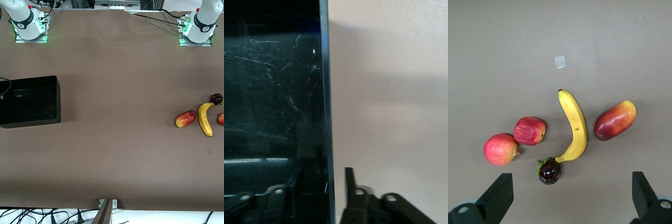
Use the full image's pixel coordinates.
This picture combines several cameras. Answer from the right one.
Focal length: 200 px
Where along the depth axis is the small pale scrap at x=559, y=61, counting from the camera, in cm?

52.2 centimetres.

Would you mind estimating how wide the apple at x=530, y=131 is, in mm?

71 millimetres or so.

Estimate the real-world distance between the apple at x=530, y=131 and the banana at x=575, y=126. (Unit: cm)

That's roughly 10.9 centimetres.

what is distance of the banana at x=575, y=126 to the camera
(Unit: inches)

That's 19.9 inches.

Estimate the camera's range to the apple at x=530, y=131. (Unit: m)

The apple at x=530, y=131 sits about 0.482 metres away.

